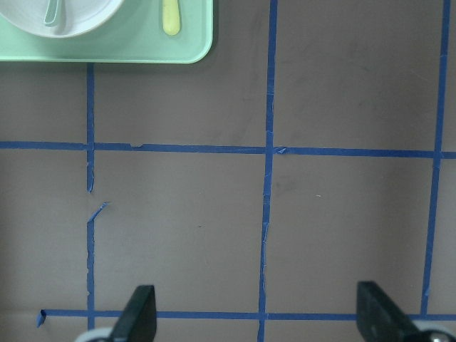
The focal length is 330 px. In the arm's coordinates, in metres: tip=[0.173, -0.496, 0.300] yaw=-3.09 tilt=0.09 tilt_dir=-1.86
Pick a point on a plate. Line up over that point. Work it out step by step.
Plate: pixel (83, 16)
Where the gripper would land: (233, 209)
Error right in the image ≈ -0.193 m
Error up in the image ≈ 0.263 m
Image right, in the arm's axes = (cos(yaw), sin(yaw)) = (cos(-3.09), sin(-3.09)) = (-0.999, -0.052)
Image up, in the arm's axes = (-sin(yaw), cos(yaw)) = (0.052, -0.999)
Move = error right * image right + error up * image up = -0.193 * (-0.999, -0.052) + 0.263 * (0.052, -0.999) = (0.206, -0.253) m
New position = tip + move = (0.173, -0.496) + (0.206, -0.253) = (0.379, -0.749) m
Length of the move = sqrt(0.206^2 + (-0.253)^2) = 0.326 m
Lined up before the move (within 0.02 m)? 0.326 >= 0.02, so no
